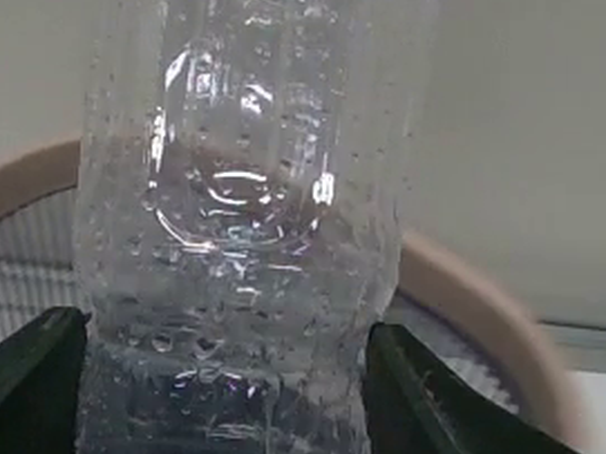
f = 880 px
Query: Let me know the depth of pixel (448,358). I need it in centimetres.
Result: approx. 33.0 centimetres
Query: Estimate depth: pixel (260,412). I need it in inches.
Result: approx. 6.6 inches
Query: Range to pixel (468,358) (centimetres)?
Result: approx. 32.4 centimetres
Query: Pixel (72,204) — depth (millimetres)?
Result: approx. 359 millimetres
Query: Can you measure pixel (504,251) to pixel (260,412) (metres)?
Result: approx. 0.514 metres
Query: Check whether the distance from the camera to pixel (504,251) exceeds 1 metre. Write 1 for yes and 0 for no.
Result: 0
